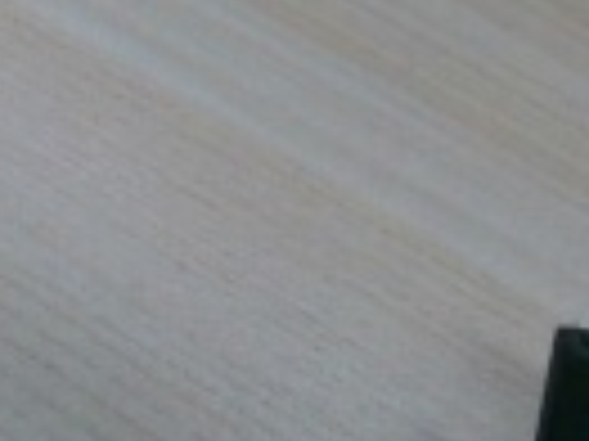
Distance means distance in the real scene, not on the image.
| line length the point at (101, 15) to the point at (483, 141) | 0.053 m |
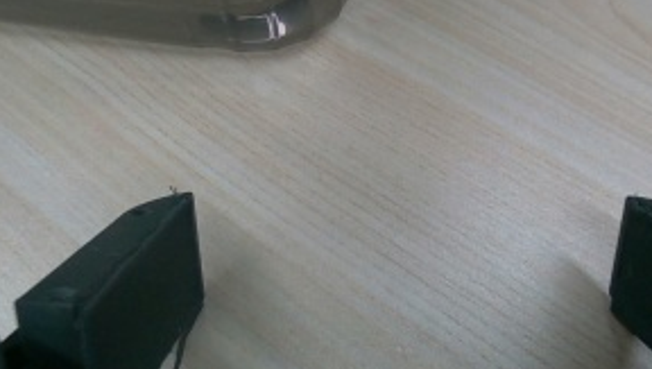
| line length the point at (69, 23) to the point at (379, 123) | 0.092 m |
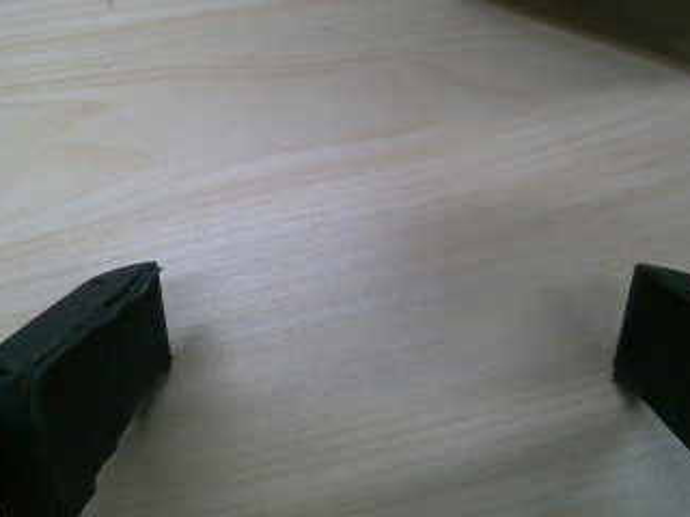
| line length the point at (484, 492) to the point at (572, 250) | 0.059 m |
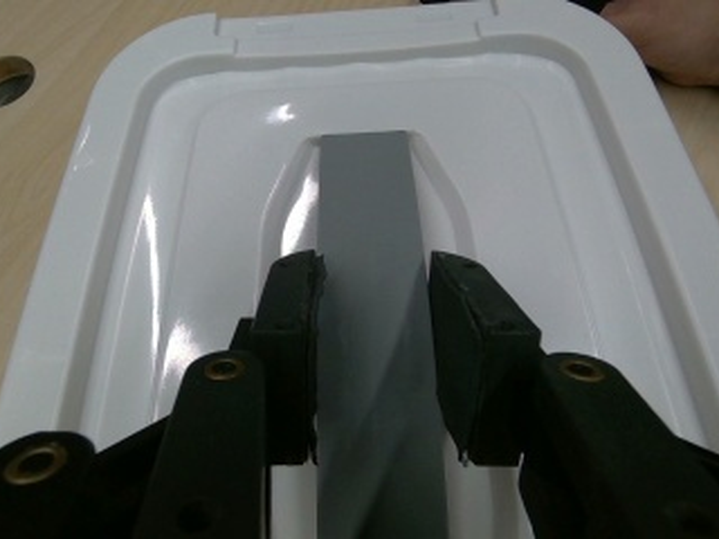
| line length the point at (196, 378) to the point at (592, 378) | 0.055 m |
